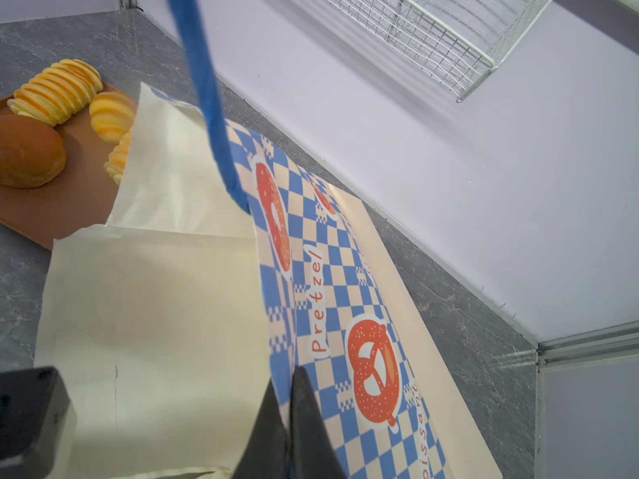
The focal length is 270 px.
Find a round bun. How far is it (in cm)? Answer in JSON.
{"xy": [15, 148], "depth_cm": 32.7}
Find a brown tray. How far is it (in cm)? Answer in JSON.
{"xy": [47, 212], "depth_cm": 34.4}
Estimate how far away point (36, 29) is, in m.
0.507
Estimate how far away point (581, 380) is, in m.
0.462
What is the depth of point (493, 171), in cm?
43.6
